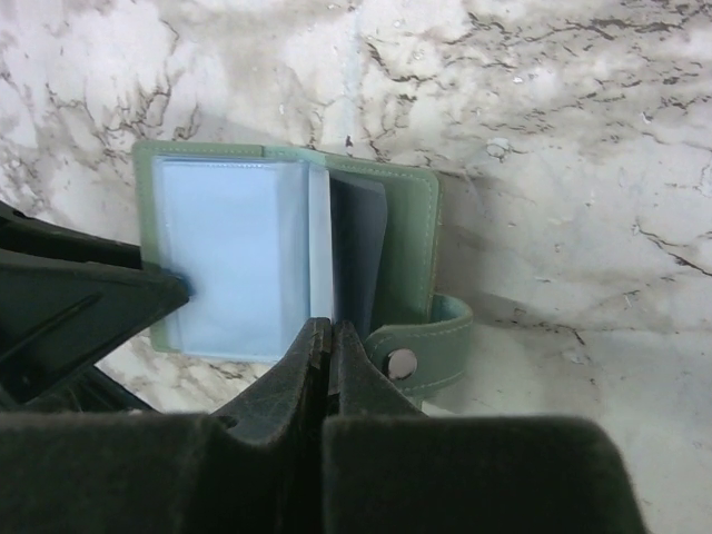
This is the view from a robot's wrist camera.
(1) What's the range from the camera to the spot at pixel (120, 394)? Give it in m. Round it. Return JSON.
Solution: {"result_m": 0.38}
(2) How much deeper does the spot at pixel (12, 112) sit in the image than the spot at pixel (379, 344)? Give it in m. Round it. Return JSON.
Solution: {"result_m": 0.23}
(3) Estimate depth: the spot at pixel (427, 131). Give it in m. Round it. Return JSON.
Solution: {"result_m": 0.17}
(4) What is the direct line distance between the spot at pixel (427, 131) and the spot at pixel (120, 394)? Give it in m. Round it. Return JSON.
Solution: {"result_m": 0.34}
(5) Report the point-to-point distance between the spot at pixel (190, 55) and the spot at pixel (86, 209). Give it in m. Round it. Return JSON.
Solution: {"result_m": 0.17}
